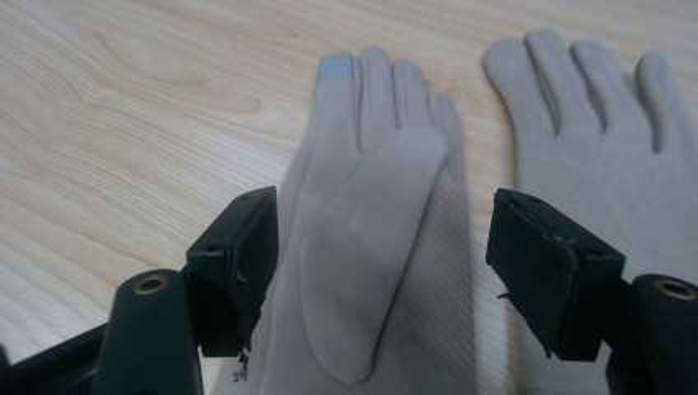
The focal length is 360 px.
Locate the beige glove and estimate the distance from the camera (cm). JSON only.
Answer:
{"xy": [371, 272], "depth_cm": 12.8}

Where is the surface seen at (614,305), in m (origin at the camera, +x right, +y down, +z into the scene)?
(0.047, 0.019, 0.063)

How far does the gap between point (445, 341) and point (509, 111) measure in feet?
0.408

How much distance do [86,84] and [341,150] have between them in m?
0.162

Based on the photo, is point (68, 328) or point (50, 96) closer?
point (68, 328)

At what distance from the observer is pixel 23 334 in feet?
0.454

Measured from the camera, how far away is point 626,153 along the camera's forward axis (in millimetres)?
154

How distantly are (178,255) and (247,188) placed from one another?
0.042m

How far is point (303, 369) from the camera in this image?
11.4 cm

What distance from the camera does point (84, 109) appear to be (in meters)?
0.199

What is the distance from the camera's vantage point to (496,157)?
0.584 ft

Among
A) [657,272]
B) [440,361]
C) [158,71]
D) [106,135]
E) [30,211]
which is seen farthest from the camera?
[158,71]

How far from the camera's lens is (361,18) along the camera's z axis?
23.8cm

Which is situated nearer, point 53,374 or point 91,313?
point 53,374

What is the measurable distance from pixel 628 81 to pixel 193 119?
230mm

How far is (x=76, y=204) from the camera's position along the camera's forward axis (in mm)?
168

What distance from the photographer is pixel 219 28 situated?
23.6 cm

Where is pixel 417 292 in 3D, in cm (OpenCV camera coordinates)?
(2.4, 3.4, 12.6)
